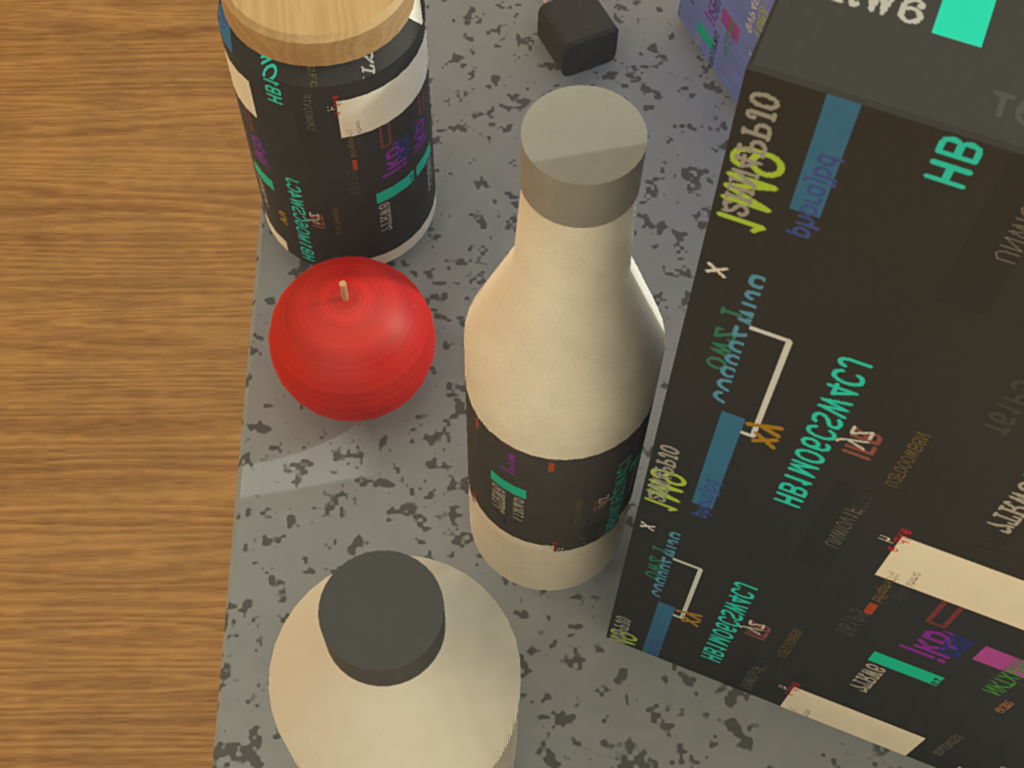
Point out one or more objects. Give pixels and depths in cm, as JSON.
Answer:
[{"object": "bottle", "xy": [563, 350], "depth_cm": 36.2}]

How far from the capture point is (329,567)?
505mm

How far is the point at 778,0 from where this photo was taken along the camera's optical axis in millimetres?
230

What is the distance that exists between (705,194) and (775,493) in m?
0.27

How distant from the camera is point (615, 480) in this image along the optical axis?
430 millimetres

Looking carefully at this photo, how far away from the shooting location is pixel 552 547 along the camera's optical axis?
0.46 metres

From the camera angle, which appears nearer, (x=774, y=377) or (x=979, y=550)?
(x=774, y=377)

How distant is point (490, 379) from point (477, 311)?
2.0 cm

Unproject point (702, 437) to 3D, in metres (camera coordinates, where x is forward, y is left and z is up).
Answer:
(0.336, -0.048, -0.014)

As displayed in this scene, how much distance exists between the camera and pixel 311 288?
49.7cm

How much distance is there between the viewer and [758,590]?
40.3cm

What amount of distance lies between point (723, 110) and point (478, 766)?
36.5 cm

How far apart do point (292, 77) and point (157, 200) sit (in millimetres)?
1220

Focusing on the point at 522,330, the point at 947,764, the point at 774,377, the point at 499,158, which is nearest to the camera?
the point at 774,377

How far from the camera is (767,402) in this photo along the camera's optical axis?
31.0 centimetres

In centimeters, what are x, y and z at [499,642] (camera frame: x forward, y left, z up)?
(35.9, 0.3, -7.0)

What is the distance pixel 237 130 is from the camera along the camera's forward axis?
1676 mm

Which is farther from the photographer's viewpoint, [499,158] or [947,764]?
[499,158]
